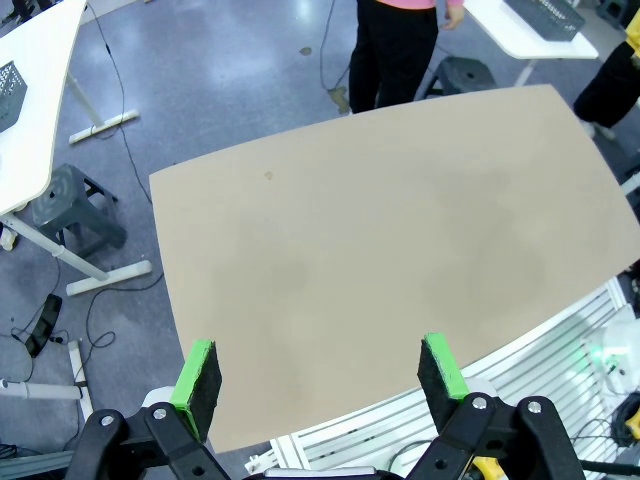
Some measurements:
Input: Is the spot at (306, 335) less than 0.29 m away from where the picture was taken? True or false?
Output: False.
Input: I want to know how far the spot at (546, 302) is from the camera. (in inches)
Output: About 26.2 in.
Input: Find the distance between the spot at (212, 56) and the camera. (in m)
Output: About 2.101 m.
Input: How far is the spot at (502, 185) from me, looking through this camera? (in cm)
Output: About 76.4 cm.
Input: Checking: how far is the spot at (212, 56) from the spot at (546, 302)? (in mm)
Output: About 2315 mm.
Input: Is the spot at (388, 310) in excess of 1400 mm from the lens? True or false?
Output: False.
